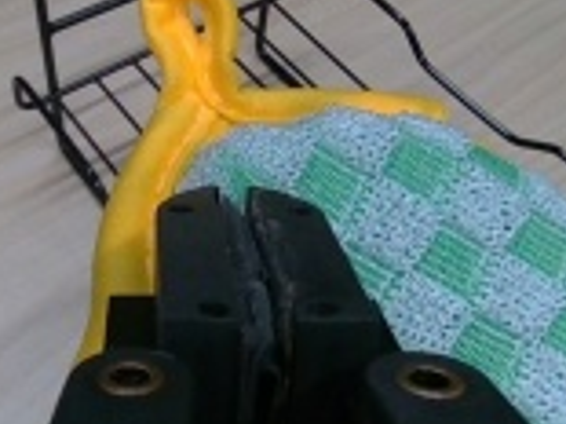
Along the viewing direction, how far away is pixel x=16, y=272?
Depth: 29.0 cm.

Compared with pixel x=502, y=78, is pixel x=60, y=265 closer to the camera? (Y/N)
Y.

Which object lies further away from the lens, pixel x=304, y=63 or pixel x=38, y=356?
Pixel x=304, y=63.

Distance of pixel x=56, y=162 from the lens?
Around 32.3 cm.

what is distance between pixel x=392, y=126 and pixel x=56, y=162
About 21.0 cm.

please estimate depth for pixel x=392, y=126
The camera is 14.7 cm from pixel x=392, y=126.

